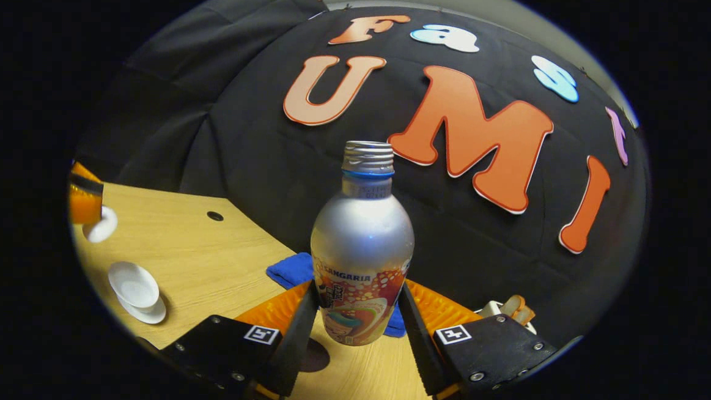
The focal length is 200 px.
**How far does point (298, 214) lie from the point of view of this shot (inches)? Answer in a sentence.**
Point (298, 214) sits about 20.4 inches away.

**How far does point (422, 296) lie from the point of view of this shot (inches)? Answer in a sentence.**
Point (422, 296) sits about 4.3 inches away.

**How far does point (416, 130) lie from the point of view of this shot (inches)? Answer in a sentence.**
Point (416, 130) sits about 15.4 inches away.

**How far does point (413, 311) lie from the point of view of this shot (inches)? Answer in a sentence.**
Point (413, 311) sits about 3.7 inches away.

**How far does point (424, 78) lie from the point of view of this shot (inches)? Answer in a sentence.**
Point (424, 78) sits about 15.0 inches away.

